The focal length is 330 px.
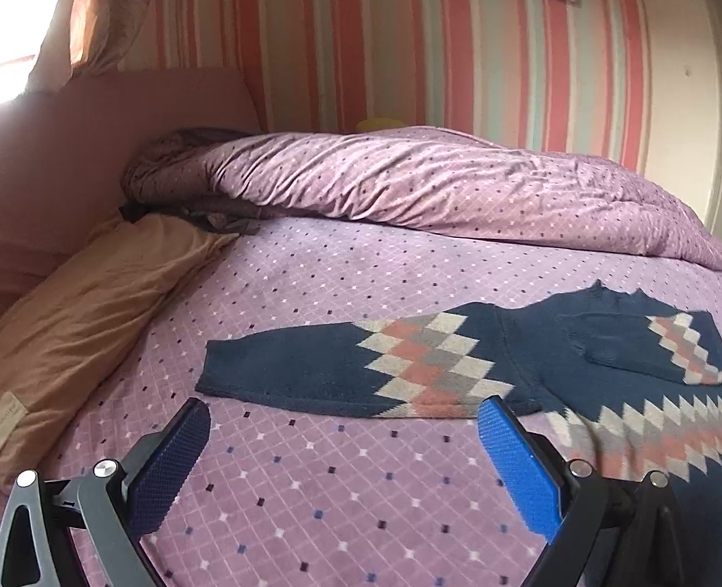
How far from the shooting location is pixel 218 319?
465mm

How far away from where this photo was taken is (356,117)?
1.46 m

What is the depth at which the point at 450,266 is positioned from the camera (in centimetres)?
58.2

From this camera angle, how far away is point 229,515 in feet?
0.71

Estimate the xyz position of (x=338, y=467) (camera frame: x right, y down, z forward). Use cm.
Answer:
(-1.9, 15.8, 26.8)

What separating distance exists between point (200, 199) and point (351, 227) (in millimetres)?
408

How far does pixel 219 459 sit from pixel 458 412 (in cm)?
24.8

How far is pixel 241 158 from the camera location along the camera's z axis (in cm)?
71.4

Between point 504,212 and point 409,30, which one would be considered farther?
point 409,30

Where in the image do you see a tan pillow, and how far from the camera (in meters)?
(76, 330), 0.337 meters

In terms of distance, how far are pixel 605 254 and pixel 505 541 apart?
0.74 m

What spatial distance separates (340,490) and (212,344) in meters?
0.27

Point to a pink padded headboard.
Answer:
(50, 170)

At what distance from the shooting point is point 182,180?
0.72 meters

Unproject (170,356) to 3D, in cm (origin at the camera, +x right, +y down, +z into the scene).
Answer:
(-26.3, 8.5, 39.4)

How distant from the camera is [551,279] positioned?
0.55m

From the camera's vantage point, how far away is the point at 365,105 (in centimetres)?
142.2

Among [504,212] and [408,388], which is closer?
[408,388]

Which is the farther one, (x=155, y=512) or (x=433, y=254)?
(x=433, y=254)
